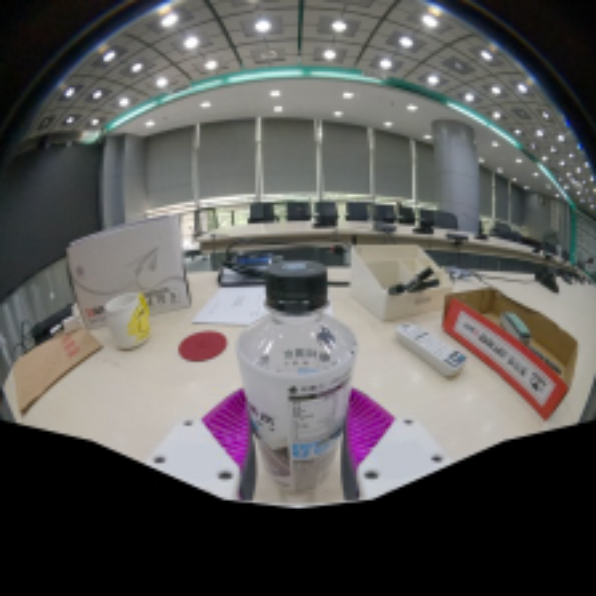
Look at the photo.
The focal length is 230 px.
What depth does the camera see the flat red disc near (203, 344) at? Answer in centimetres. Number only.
37.9
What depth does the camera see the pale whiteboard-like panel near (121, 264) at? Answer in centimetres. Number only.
39.7
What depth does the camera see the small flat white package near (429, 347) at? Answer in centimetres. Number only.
31.8
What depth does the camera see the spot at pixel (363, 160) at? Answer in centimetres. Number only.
484.0
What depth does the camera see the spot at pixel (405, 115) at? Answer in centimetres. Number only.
324.2
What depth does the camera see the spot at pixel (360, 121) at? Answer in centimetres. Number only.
405.6
